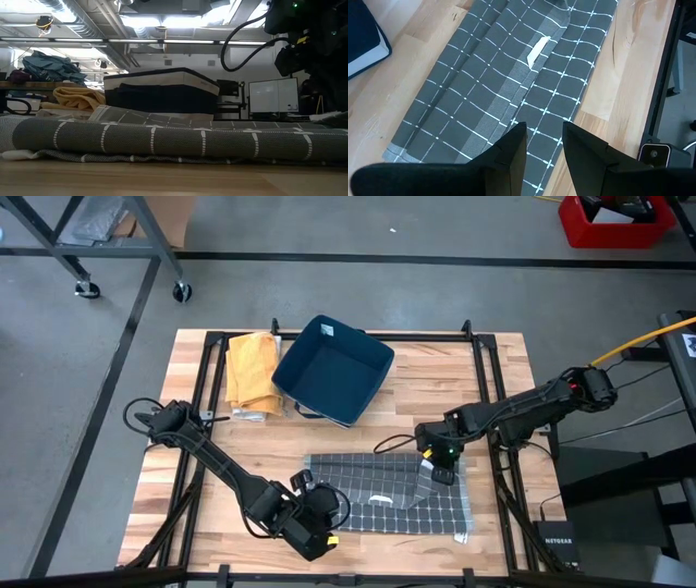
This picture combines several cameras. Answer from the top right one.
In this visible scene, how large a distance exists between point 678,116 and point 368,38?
46.4 centimetres

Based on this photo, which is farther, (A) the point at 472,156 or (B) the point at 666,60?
(B) the point at 666,60

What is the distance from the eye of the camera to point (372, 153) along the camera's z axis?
23.8 centimetres

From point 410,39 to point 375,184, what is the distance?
0.317 metres

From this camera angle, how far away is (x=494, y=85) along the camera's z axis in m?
0.263

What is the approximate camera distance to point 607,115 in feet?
0.884

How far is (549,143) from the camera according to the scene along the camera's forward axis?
0.238 m

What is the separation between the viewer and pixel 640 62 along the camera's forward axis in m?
0.297

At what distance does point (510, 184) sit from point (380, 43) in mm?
292

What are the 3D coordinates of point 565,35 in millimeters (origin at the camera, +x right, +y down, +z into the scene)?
(70, -107, 293)

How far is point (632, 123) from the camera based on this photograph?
0.268m

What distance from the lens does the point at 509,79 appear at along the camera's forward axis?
26.7 centimetres

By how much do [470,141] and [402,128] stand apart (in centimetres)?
9.2

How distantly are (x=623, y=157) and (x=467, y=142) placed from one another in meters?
0.211

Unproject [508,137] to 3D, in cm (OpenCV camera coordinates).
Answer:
(-0.7, 1.7, 8.1)

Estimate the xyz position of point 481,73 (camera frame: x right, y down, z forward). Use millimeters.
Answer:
(-63, -39, 265)

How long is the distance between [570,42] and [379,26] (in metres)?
0.315

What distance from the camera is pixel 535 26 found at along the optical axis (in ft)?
0.959

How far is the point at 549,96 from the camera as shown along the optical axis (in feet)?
0.856

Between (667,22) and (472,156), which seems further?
(667,22)
